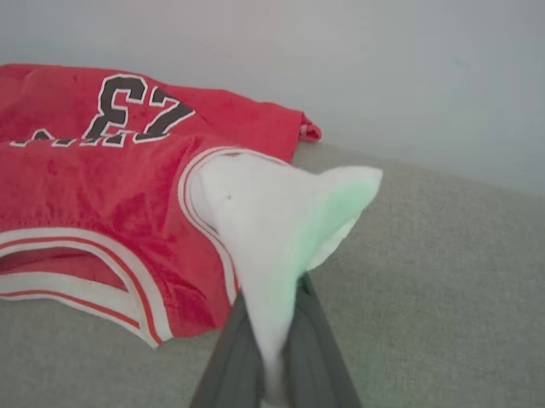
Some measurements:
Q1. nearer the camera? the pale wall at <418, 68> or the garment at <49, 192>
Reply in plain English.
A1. The garment is closest.

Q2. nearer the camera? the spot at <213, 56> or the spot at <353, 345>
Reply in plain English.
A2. The spot at <353, 345> is closest.

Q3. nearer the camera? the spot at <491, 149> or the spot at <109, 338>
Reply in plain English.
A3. The spot at <109, 338> is closest.

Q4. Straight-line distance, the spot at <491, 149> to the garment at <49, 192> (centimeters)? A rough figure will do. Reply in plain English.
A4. Around 51cm, point to point.

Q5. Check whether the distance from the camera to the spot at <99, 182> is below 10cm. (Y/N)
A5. N

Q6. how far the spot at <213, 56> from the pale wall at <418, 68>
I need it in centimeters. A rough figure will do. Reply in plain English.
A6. My estimate is 24cm.

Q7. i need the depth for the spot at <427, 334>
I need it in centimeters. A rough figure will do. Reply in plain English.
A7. Looks like 20cm.

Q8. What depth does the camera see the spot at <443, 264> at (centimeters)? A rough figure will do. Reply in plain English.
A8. Estimated at 23cm.

